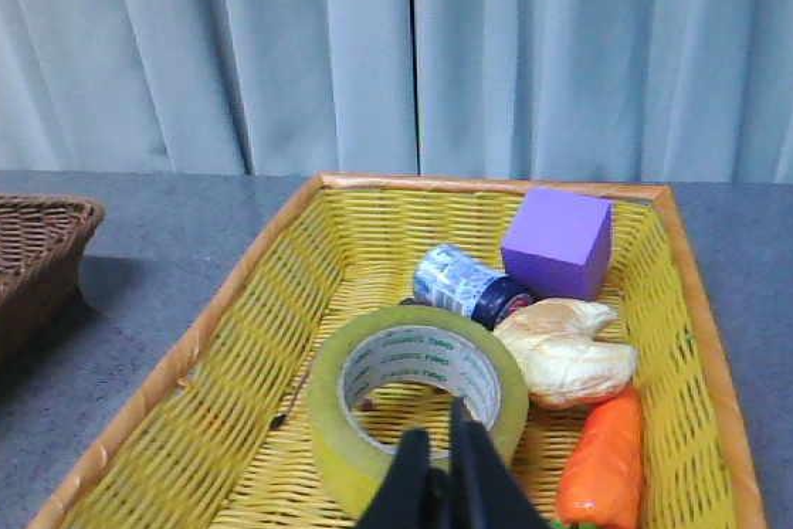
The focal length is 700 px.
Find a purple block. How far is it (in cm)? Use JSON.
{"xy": [556, 243], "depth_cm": 47.2}
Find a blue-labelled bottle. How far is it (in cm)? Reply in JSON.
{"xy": [466, 282], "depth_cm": 47.3}
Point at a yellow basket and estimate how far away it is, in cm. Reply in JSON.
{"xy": [197, 434], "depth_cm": 37.5}
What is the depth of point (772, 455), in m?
0.399
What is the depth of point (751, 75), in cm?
67.5
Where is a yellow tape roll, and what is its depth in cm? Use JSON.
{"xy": [416, 393], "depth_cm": 44.8}
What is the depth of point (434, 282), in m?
0.486
